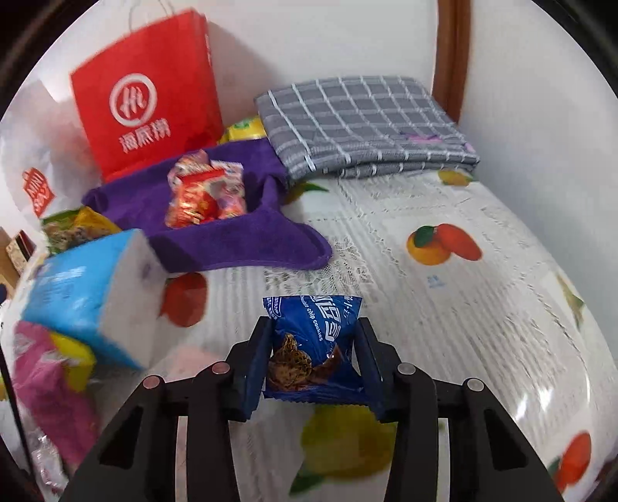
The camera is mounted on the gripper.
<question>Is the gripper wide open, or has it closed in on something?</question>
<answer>It has closed in, with a finger on each side of a blue packet.</answer>
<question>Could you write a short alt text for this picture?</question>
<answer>A black gripper reaches toward a snack packet on a fruit-patterned table, with cloths and shopping bags behind it.</answer>
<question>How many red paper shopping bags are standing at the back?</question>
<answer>There is one red shopping bag.</answer>
<question>How much extra depth does pixel 499,217 have over pixel 436,297?</question>
<answer>by 6.2cm</answer>
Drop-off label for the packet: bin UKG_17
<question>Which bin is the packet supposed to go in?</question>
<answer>It should go in bin UKG_17.</answer>
<question>please estimate depth for the folded grey checked cloth at 363,124</question>
<answer>Estimated at 31.6cm.</answer>
